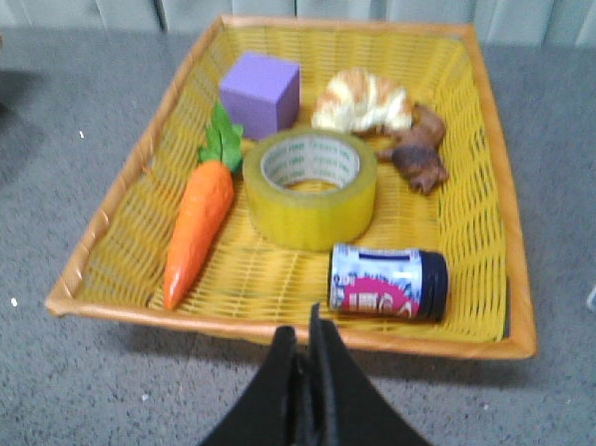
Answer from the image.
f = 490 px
If you read the image row by row starting at the bottom edge, which of the toy carrot at (208,197) or the croissant at (358,102) comes up first? Answer: the toy carrot
Would moving the croissant at (358,102) rightward in the camera view bring it horizontally closer to the toy carrot at (208,197)? Answer: no
Pick the item nearer the photo's left edge: the toy carrot at (208,197) or the croissant at (358,102)? Answer: the toy carrot
